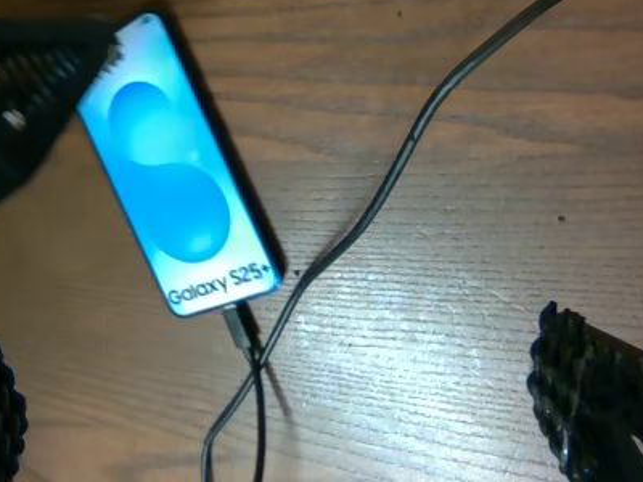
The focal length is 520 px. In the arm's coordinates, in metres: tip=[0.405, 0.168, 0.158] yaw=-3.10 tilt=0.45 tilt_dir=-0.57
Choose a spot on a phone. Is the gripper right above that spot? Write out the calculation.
Phone: pixel (171, 161)
Going straight down, the gripper lands at: (390, 207)
Error right in the image ≈ -0.111 m
Error up in the image ≈ 0.019 m
Image right, in the arm's axes = (cos(yaw), sin(yaw)) = (cos(-3.10), sin(-3.10)) = (-0.999, -0.042)
Image up, in the arm's axes = (-sin(yaw), cos(yaw)) = (0.042, -0.999)
Move = error right * image right + error up * image up = -0.111 * (-0.999, -0.042) + 0.019 * (0.042, -0.999) = (0.112, -0.014) m
Target = tip + move = (0.405, 0.168) + (0.112, -0.014) = (0.517, 0.154) m
Length of the move = sqrt(0.112^2 + (-0.014)^2) = 0.113 m
Lined up (within 0.02 m)? 0.113 >= 0.02, so no
